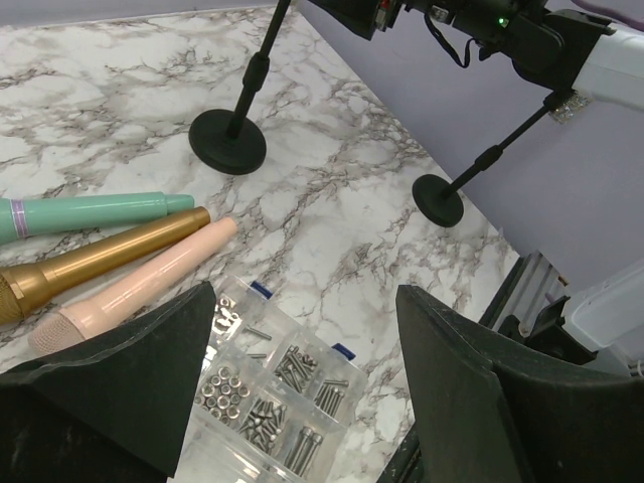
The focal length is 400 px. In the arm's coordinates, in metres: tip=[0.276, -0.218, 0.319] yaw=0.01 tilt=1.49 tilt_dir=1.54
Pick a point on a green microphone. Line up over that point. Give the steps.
Green microphone: pixel (25, 218)
Spot straight below the gripper: (179, 426)
Error right in the picture ≈ -0.179 m
Error up in the picture ≈ 0.158 m
Picture right, in the arm's axes = (cos(yaw), sin(yaw)) = (cos(0.01), sin(0.01)) = (1.000, 0.010)
Picture up, in the arm's axes = (-sin(yaw), cos(yaw)) = (-0.010, 1.000)
Move = error right × picture right + error up × picture up = -0.179 × (1.000, 0.010) + 0.158 × (-0.010, 1.000) = (-0.181, 0.156) m
New position = tip + move = (0.276, -0.218) + (-0.181, 0.156) = (0.095, -0.062) m
Distance to move = √((-0.181)² + 0.156²) = 0.239 m
Lined up before moving (within 0.02 m)? 0.239 ≥ 0.02, so no
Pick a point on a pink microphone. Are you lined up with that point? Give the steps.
Pink microphone: pixel (97, 314)
Spot straight below the gripper: (179, 426)
Error right in the picture ≈ -0.094 m
Error up in the picture ≈ 0.077 m
Picture right, in the arm's axes = (cos(yaw), sin(yaw)) = (cos(0.01), sin(0.01)) = (1.000, 0.010)
Picture up, in the arm's axes = (-sin(yaw), cos(yaw)) = (-0.010, 1.000)
Move = error right × picture right + error up × picture up = -0.094 × (1.000, 0.010) + 0.077 × (-0.010, 1.000) = (-0.095, 0.076) m
New position = tip + move = (0.276, -0.218) + (-0.095, 0.076) = (0.181, -0.142) m
Distance to move = √((-0.095)² + 0.076²) = 0.122 m
Lined up (within 0.02 m)? 0.122 ≥ 0.02, so no
